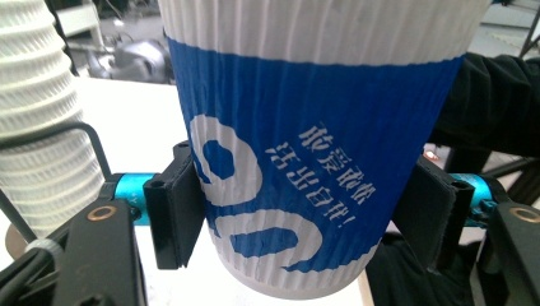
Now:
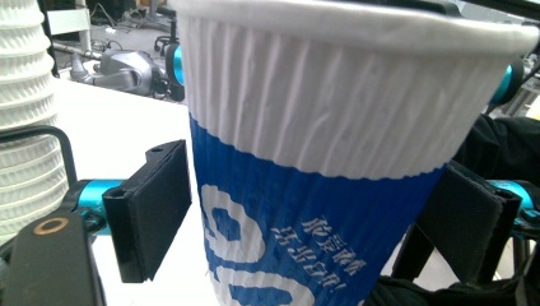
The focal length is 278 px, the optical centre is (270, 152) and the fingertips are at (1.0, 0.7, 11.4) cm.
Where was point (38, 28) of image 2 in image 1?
[51, 29]
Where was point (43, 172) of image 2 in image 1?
[80, 165]
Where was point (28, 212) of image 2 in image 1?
[72, 202]
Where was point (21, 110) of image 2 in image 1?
[49, 109]
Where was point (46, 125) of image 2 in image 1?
[75, 121]
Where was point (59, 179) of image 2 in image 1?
[94, 170]
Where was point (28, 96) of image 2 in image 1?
[54, 95]
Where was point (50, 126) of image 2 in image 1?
[78, 122]
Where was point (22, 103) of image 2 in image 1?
[50, 103]
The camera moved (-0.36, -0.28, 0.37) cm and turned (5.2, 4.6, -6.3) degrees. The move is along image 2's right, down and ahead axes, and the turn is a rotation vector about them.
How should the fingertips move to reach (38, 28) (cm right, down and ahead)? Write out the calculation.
Match in image 1: (51, 29)
Lens distortion: small
Without the rotation = (51, 29) rotated by (-5.2, -4.6, 6.3) degrees = (37, 26)
Shift in y = 26 - 28 = -2 px, too small to triangulate
Depth ≈ 17.0 cm
Right of the camera ≈ -14.3 cm
Down from the camera ≈ -7.7 cm
Offset = (right, down, depth) - fingertips = (-14.3, -7.7, 17.0) - (1.0, 0.7, 11.4) = (-15.3, -8.4, 5.6) cm
Would the fingertips close on that exact spot? no
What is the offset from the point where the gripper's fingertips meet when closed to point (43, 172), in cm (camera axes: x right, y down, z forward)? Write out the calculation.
Match in image 1: (80, 165)
Lens distortion: small
Without the rotation = (80, 165) rotated by (-5.2, -4.6, 6.3) degrees = (42, 168)
Shift in y = 168 - 172 = -4 px, too small to triangulate
Depth ≈ 19.6 cm
Right of the camera ≈ -16.2 cm
Down from the camera ≈ 1.4 cm
Offset = (right, down, depth) - fingertips = (-16.2, 1.4, 19.6) - (1.0, 0.7, 11.4) = (-17.2, 0.7, 8.2) cm
Would the fingertips close on that exact spot? no
